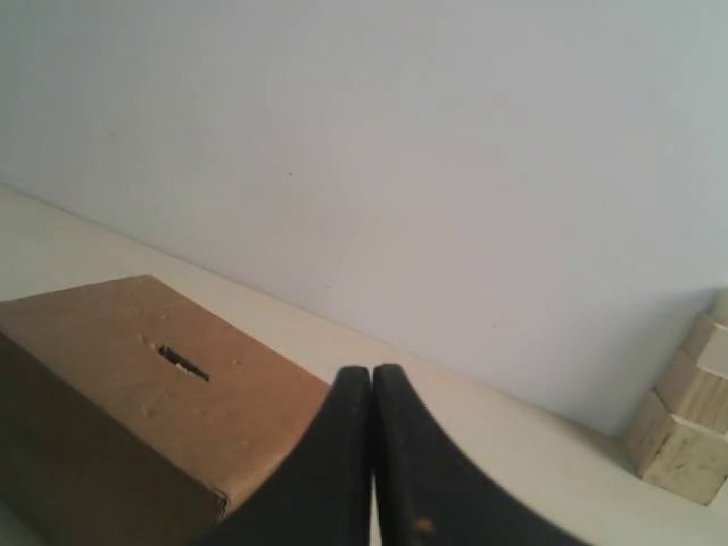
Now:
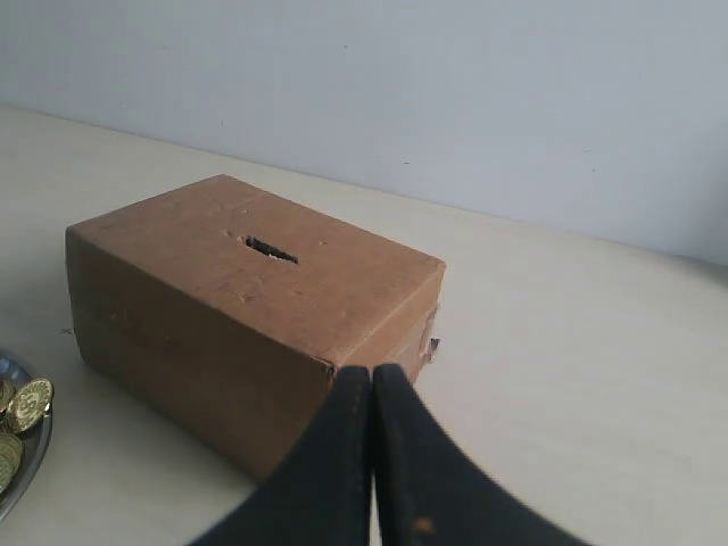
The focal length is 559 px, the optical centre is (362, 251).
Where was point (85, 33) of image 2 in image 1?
[38, 108]
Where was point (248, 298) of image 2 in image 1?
[151, 412]
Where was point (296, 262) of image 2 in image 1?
[207, 379]
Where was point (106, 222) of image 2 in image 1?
[17, 308]
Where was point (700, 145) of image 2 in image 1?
[588, 319]
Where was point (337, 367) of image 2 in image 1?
[229, 501]
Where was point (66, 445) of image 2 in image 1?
out of view
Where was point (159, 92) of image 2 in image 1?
[99, 176]
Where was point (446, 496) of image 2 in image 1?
on the gripper
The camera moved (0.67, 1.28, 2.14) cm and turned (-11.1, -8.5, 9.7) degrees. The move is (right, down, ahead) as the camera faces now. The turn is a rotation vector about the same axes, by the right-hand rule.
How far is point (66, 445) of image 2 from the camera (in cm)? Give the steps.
Match in image 1: out of view, so can't triangulate
Depth by eye: about 32.9 cm
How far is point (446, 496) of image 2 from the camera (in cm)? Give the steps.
Match in image 1: it moves with the camera, so can't triangulate
Depth by eye: about 7.0 cm
